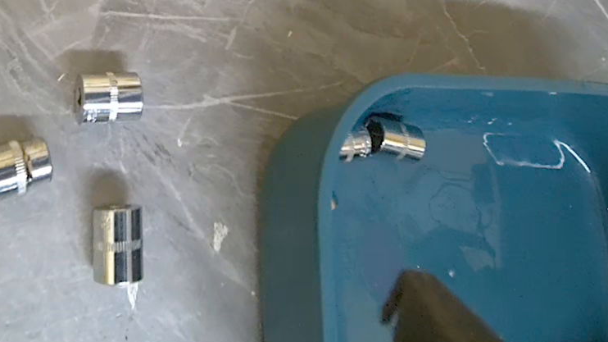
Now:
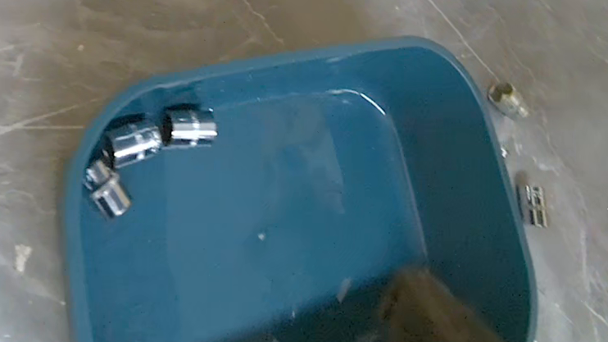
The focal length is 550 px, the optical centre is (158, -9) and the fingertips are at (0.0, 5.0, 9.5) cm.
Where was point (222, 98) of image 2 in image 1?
[427, 116]
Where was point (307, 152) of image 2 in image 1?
[501, 195]
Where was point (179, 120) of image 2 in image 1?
[391, 130]
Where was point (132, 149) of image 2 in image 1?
[345, 149]
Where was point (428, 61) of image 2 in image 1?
out of view
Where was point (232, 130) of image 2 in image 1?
[435, 152]
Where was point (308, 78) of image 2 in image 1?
[516, 114]
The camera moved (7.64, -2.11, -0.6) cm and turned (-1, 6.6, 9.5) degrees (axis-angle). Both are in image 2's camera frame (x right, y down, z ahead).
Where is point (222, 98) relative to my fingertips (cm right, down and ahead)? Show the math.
Same point in image 1: (427, 116)
Lens distortion: small
Corrected for the turn = (427, 116) rotated by (1, -6.6, -9.5) degrees = (367, 62)
Shift in x = 367 - 222 = 145 px
Pixels from centre = 367 - 158 = 209 px
Depth = (focal length · move right - pixels from centre · move ahead) / shift = (550 · 7.64 - 209 · (-0.6)) / 145 = (4202 - (-125.4)) / 145 = 4327.4 / 145 = 29.8 cm
Right of the camera ≈ 3.5 cm
Down from the camera ≈ 5.4 cm
From the fingertips = (right, down, depth) - fingertips = (3.5, 5.4, 29.8) - (0.0, 5.0, 9.5) = (3.5, 0.4, 20.3) cm
If I closed now, would that point be between the fingertips? no
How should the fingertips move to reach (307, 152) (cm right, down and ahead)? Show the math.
Same point in image 1: (501, 195)
Lens distortion: small
Corrected for the turn = (501, 195) rotated by (1, -6.6, -9.5) degrees = (443, 121)
Shift in x = 443 - 307 = 136 px
Pixels from centre = 443 - 158 = 285 px
Depth = (focal length · move right - pixels from centre · move ahead) / shift = (550 · 7.64 - 285 · (-0.6)) / 136 = (4202 - (-171)) / 136 = 4373 / 136 = 32.2 cm
Right of the camera ≈ 8.7 cm
Down from the camera ≈ 8.8 cm
From the fingertips = (right, down, depth) - fingertips = (8.7, 8.8, 32.2) - (0.0, 5.0, 9.5) = (8.7, 3.8, 22.7) cm
If I closed now, would that point be between the fingertips? no
